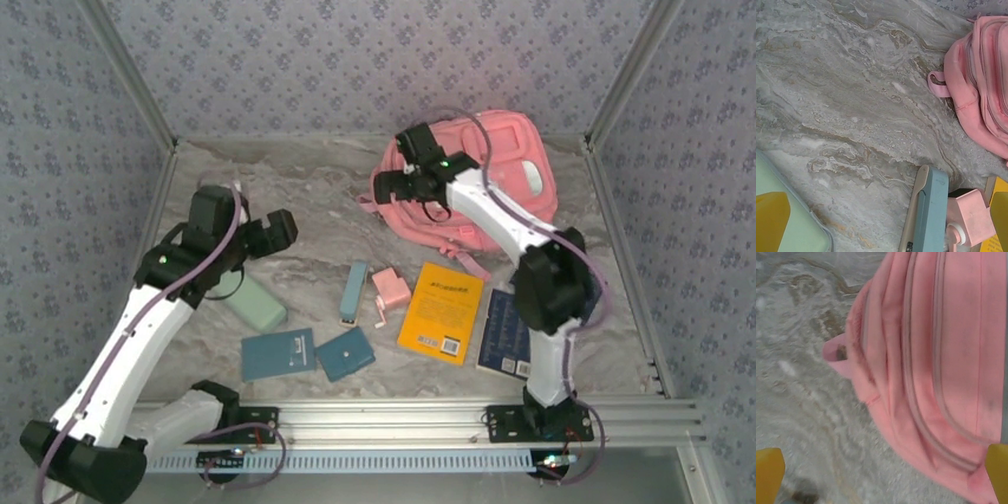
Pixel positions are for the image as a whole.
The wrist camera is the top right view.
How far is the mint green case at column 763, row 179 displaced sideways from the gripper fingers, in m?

0.152 meters to the left.

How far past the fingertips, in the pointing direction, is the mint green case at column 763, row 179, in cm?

12.5 centimeters.

